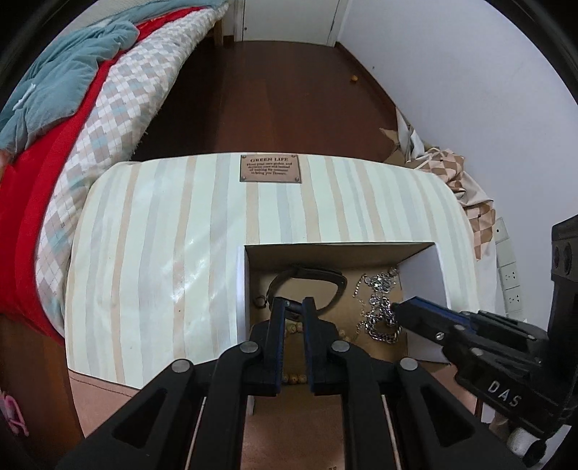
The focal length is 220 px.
How long is the brown label in reality in meters? Tell me briefly.
0.075 meters end to end.
Find the distance between the open white cardboard box and the camera. Answer in meters. Tell me briefly.
Roughly 0.195 meters from the viewpoint.
Based on this photo, what's the distance between the table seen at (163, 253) and the open white cardboard box seen at (423, 275) in meters? Tell me briefly.
They're about 0.272 meters apart.
